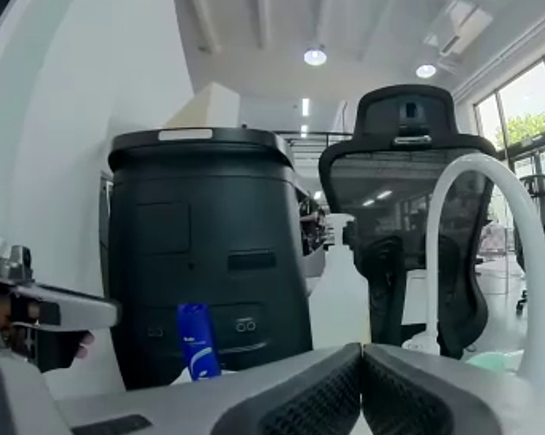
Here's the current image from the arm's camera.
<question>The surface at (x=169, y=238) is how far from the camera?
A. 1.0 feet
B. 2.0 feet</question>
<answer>B</answer>
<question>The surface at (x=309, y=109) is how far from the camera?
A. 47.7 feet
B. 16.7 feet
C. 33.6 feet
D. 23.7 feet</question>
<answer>D</answer>
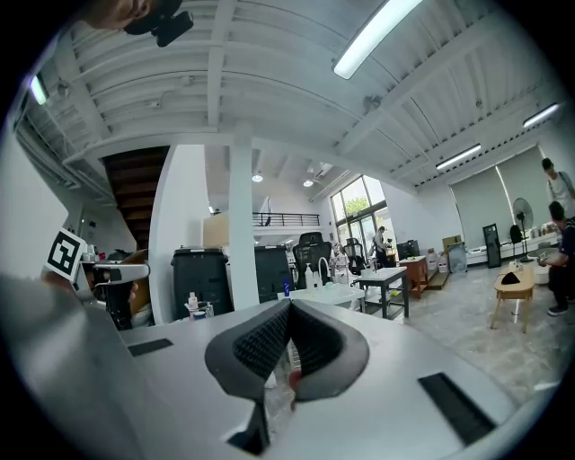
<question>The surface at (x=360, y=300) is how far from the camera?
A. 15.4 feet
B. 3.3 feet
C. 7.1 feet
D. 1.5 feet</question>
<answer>B</answer>
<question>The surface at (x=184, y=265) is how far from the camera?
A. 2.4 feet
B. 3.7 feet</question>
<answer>B</answer>
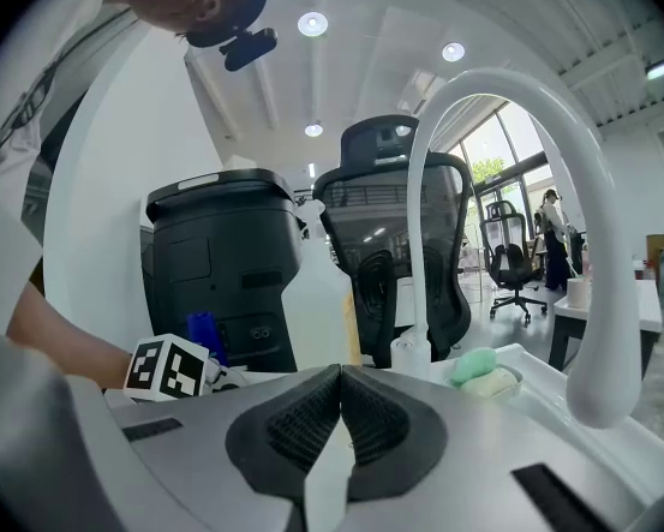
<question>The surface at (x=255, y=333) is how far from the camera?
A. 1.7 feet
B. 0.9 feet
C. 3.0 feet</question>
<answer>A</answer>
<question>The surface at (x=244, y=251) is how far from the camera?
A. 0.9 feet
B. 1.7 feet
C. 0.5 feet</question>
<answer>B</answer>
